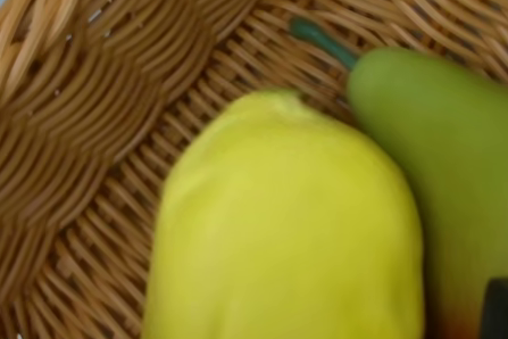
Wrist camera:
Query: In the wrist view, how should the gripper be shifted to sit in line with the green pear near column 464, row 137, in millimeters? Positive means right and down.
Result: [52, -21]
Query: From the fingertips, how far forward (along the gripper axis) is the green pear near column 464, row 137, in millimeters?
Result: 33
